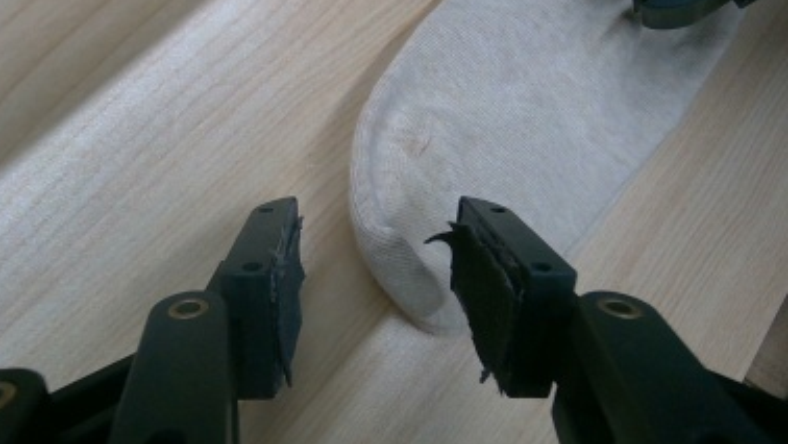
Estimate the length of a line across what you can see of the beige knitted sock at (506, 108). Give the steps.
True span ≈ 8.4 cm
Endpoints: (415, 34), (615, 197)
Apparent span = √((615 − 415)² + (197 − 34)²) = 258 px
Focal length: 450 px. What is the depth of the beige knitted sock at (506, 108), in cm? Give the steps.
Depth = focal length × true span / apparent span = 450 × 8.4 / 258 = 14.7 cm
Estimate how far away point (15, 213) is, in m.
0.103
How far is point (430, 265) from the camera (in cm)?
11.8
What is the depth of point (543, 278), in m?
0.073
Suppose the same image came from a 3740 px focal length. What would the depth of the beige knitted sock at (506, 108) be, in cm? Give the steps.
Depth = focal length × true span / apparent span = 3740 × 8.4 / 258 = 121.8 cm
